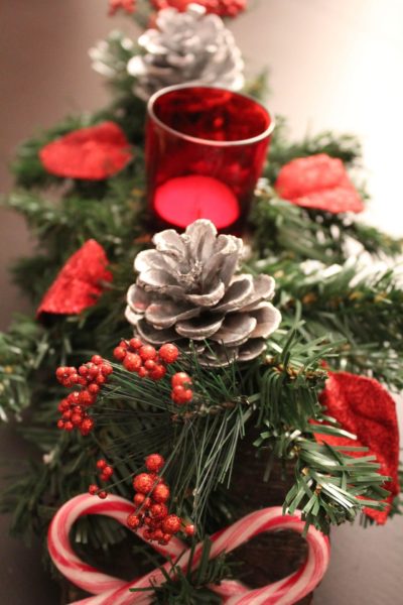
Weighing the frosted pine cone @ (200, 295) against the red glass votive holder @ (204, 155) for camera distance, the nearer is the frosted pine cone.
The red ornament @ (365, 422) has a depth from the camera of 398 mm.
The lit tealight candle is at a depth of 446 mm.
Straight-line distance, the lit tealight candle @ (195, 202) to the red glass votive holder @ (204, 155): 25 mm.
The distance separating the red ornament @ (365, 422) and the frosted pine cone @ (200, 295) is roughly 86 mm.
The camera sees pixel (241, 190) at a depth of 445 mm.
